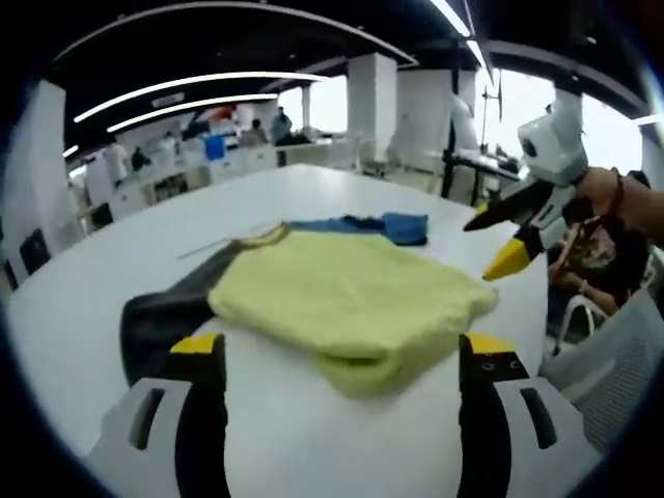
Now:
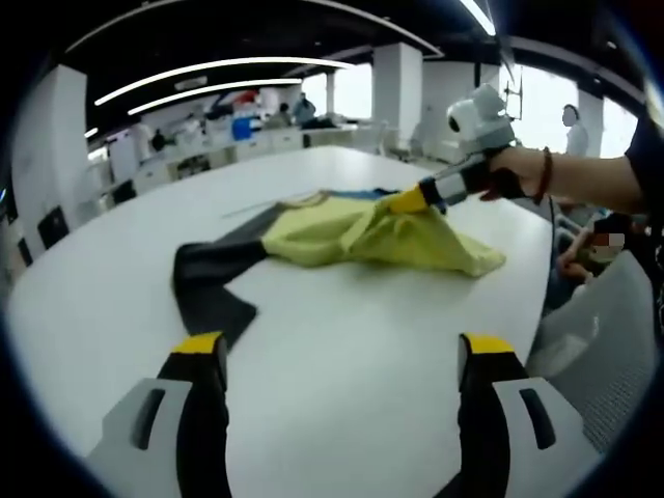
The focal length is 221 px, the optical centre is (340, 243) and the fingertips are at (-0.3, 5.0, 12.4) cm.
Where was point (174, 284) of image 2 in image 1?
[122, 347]
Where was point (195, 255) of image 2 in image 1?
[145, 311]
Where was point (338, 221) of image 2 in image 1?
[299, 264]
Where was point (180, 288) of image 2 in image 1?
[129, 352]
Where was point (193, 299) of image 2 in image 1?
[140, 365]
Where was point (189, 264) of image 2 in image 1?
[138, 321]
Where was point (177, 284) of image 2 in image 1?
[125, 347]
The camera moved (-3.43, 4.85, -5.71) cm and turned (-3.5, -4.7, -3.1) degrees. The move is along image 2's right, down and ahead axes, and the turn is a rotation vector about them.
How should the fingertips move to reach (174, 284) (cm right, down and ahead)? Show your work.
Match in image 1: (122, 347)
Lens distortion: too large to triangulate
Depth by eye ≈ 22.4 cm
Right of the camera ≈ -21.5 cm
Down from the camera ≈ 5.4 cm
From the fingertips = (right, down, depth) - fingertips = (-21.5, 5.4, 22.4) - (-0.3, 5.0, 12.4) = (-21.2, 0.4, 10.0) cm
If I closed now, would that point be between the fingertips? no
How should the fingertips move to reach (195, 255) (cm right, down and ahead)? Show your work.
Match in image 1: (145, 311)
Lens distortion: too large to triangulate
Depth by eye ≈ 27.7 cm
Right of the camera ≈ -21.5 cm
Down from the camera ≈ 1.8 cm
From the fingertips = (right, down, depth) - fingertips = (-21.5, 1.8, 27.7) - (-0.3, 5.0, 12.4) = (-21.2, -3.2, 15.3) cm
If I closed now, would that point be between the fingertips? no
